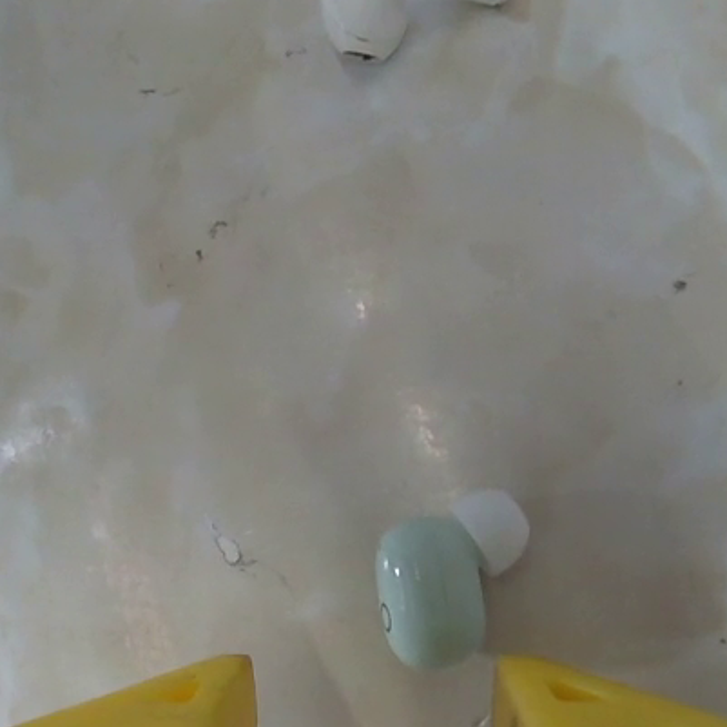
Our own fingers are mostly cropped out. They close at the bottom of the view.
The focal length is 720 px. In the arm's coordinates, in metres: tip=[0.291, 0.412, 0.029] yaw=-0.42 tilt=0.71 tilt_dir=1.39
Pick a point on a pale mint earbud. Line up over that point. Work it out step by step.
Pale mint earbud: at (432, 559)
Where the gripper would land: (396, 677)
Offset right in the image ≈ 0.007 m
Offset up in the image ≈ 0.017 m
Image right, in the arm's axes = (cos(yaw), sin(yaw)) = (cos(-0.42), sin(-0.42)) = (0.913, -0.408)
Image up, in the arm's axes = (-sin(yaw), cos(yaw)) = (0.408, 0.913)
Move = offset right × image right + offset up × image up = 0.007 × (0.913, -0.408) + 0.017 × (0.408, 0.913) = (0.013, 0.013) m
Target = tip + move = (0.291, 0.412) + (0.013, 0.013) = (0.304, 0.425) m
Distance to move = √(0.013² + 0.013²) = 0.018 m
Lined up to begin with (within 0.02 m)? 0.018 < 0.02, so yes
